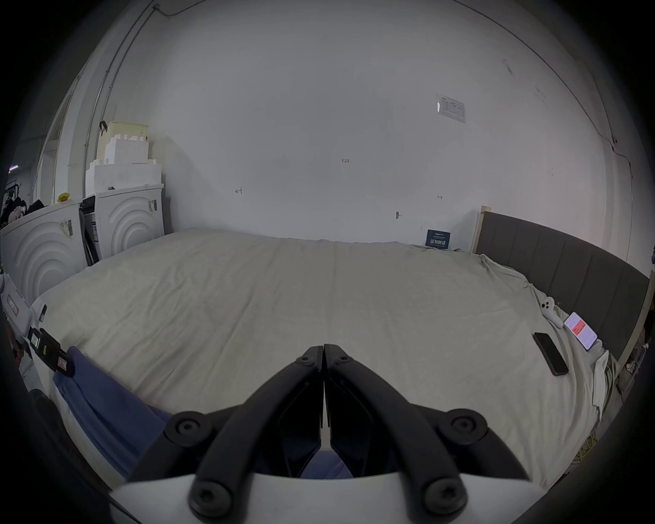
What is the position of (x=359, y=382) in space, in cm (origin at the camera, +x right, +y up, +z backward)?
(1.3, -4.8, -6.7)

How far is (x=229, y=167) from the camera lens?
1020mm

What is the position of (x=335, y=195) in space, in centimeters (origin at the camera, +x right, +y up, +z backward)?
(4.2, 38.2, -107.0)

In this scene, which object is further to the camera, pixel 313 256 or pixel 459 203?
pixel 459 203

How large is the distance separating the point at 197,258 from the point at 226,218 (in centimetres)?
58.1

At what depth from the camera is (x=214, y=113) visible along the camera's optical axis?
885 millimetres

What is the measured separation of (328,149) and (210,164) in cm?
76.6

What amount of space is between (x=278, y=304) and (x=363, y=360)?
0.228m

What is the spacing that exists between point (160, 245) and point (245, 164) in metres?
0.673

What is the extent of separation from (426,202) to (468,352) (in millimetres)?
987

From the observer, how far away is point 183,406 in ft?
0.545

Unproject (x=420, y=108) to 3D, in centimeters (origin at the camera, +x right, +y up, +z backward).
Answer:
(56.9, 94.2, -85.2)

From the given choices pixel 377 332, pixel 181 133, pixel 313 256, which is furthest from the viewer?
pixel 181 133

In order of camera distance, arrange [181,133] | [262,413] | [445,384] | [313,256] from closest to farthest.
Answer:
[262,413]
[445,384]
[313,256]
[181,133]

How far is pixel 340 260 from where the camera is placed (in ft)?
2.473

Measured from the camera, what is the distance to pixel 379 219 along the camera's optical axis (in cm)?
110.5

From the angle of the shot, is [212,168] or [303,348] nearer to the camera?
[303,348]

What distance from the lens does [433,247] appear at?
1.144 m

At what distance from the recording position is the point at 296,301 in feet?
1.482

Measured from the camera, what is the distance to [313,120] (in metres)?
0.919

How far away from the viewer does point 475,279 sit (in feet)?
2.045

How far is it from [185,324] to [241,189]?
97.5 centimetres

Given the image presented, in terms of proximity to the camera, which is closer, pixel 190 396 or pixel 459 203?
pixel 190 396
